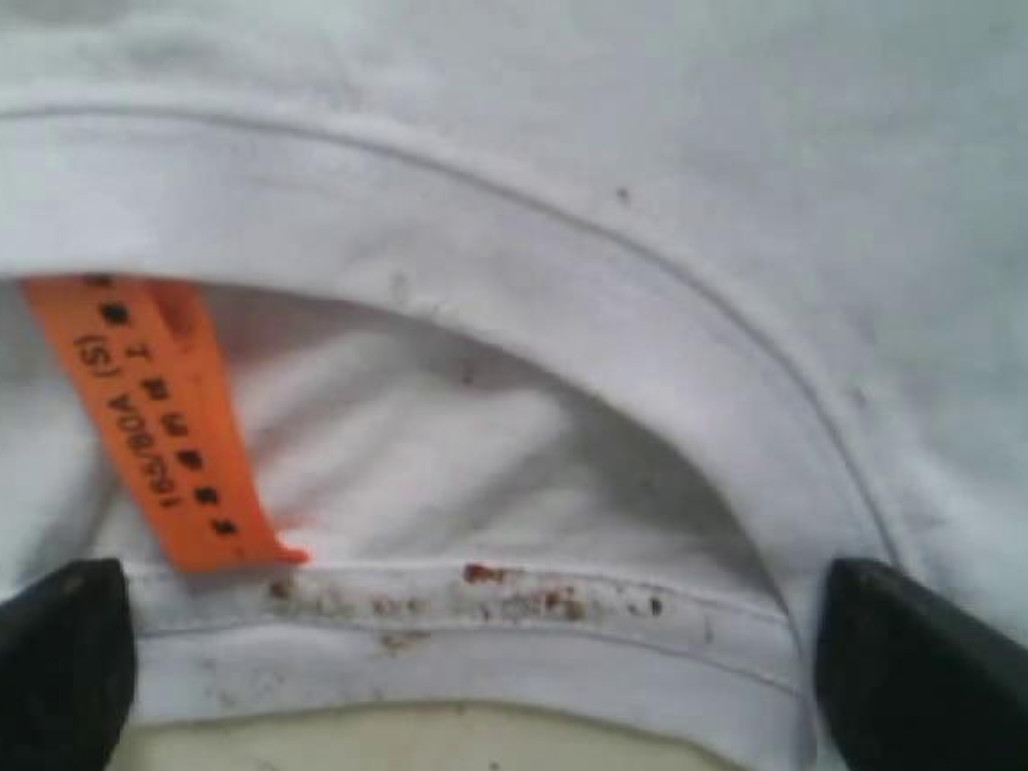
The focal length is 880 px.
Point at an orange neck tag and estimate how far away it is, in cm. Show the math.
Location: (161, 421)
Opposite edges: (103, 276), (253, 565)
Apparent size = sqrt((253 - 103)**2 + (565 - 276)**2) = 326 px
Actual size ~ 4.0 cm
Distance = focal length * actual size / apparent size = 880 * 4.0 / 326 = 10.8 cm
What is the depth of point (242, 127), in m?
0.096
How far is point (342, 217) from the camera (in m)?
0.099
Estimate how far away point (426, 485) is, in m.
0.113
